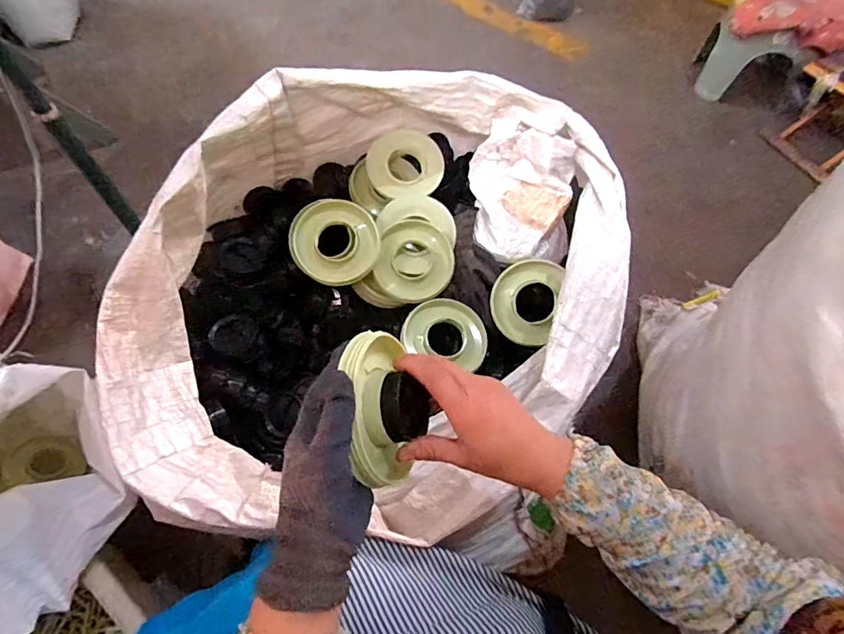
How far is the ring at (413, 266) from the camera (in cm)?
74.7
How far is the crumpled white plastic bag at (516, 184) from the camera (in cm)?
73.2
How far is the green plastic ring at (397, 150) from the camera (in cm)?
79.2
